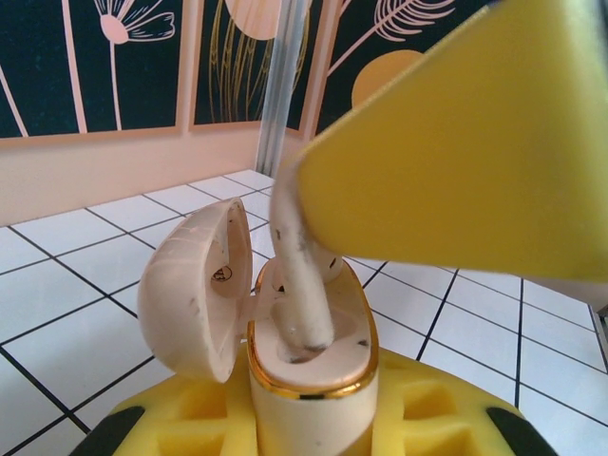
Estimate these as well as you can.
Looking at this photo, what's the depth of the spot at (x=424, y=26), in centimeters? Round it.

68

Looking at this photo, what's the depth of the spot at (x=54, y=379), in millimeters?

294

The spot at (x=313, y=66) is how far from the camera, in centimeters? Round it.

80

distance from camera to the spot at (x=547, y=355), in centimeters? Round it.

45

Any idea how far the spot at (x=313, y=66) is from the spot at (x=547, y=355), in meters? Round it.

0.67

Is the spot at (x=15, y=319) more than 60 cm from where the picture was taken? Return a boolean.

False

